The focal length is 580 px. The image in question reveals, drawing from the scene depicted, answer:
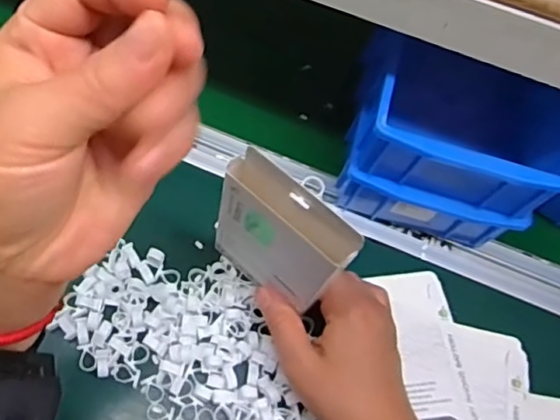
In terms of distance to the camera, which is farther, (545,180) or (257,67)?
(257,67)

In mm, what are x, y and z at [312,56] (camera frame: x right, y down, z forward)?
(28, -141, 534)

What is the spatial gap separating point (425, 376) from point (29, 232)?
33.4 cm

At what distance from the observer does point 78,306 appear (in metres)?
0.403

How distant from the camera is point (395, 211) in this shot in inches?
18.81

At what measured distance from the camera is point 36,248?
0.187m

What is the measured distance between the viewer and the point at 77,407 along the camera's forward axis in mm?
389

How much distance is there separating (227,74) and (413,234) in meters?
0.219

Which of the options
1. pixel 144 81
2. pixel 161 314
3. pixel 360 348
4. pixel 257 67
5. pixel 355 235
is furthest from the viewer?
pixel 257 67

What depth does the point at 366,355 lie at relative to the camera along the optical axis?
373mm

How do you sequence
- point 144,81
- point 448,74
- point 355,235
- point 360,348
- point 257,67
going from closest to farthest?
point 144,81 → point 355,235 → point 360,348 → point 448,74 → point 257,67

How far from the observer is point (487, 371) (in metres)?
0.453

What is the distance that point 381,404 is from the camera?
369mm

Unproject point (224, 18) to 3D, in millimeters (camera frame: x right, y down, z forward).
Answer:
(-52, -178, 529)

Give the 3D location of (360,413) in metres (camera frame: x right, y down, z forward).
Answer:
(0.045, 0.118, 0.363)

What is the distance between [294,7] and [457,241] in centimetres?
24.6

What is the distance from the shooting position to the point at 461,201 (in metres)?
0.442

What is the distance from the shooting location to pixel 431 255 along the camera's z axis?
1.620ft

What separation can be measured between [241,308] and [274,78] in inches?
8.87

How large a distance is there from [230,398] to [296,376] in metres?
0.055

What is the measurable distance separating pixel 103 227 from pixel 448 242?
37.0 centimetres

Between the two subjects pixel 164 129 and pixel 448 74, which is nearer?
pixel 164 129

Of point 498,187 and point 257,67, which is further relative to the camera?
point 257,67
